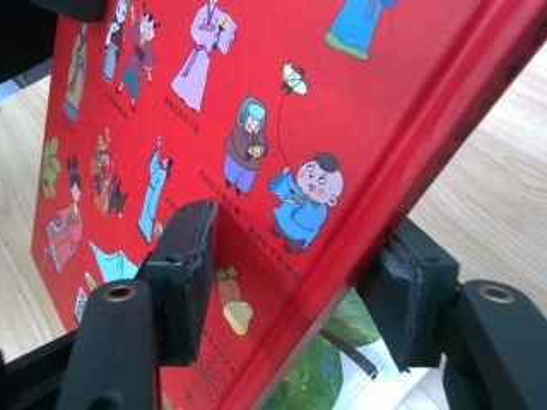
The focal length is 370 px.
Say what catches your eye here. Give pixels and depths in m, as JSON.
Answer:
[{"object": "red book", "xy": [235, 84], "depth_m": 0.085}]

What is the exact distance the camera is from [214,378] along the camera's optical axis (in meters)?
0.099

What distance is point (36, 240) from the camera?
0.729ft

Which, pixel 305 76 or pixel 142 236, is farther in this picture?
pixel 142 236

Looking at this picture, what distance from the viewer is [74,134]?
0.171 metres

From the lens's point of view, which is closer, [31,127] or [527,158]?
[527,158]

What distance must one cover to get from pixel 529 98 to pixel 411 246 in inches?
11.10

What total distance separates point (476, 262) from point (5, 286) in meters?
0.290

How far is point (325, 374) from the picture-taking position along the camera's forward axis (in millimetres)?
178

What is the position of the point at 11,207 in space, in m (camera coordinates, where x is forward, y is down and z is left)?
(0.265, 0.002, 0.196)

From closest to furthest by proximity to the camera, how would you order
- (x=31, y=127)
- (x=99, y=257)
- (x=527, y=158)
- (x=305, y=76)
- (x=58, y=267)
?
(x=305, y=76)
(x=99, y=257)
(x=58, y=267)
(x=527, y=158)
(x=31, y=127)

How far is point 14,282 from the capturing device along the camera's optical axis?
0.231 meters

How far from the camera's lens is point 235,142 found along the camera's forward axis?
87 mm

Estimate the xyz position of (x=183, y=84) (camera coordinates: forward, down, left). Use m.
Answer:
(0.097, -0.032, 0.024)

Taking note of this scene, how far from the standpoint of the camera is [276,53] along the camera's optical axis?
0.077 metres

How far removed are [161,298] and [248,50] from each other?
2.17 inches

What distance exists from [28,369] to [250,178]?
54mm

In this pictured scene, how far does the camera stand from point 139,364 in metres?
0.049
